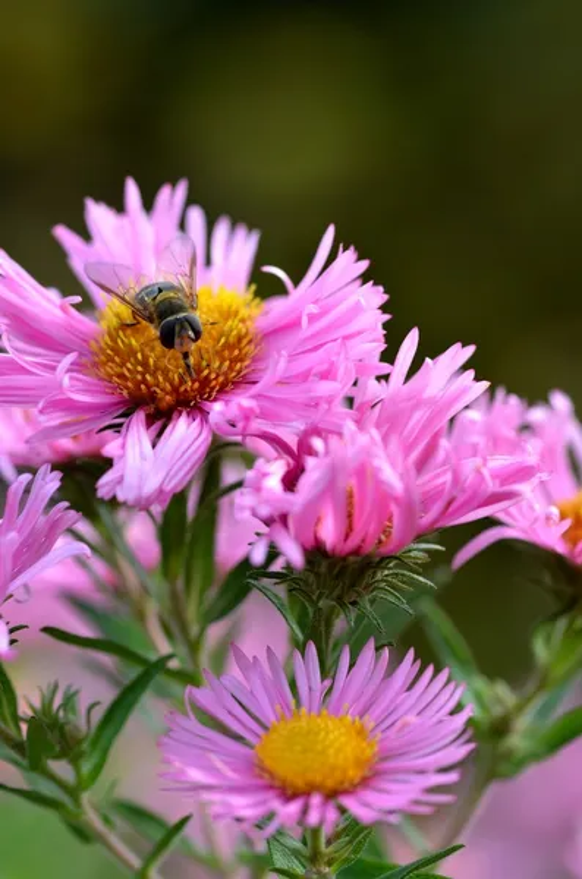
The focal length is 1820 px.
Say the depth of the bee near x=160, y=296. Around 18.5 cm.
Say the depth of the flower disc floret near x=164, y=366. Around 18.1 cm.
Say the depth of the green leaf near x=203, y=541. Around 18.6 cm.
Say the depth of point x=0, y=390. Around 17.1 cm.
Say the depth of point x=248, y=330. Around 18.8 cm.
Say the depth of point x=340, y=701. Around 15.7 cm.
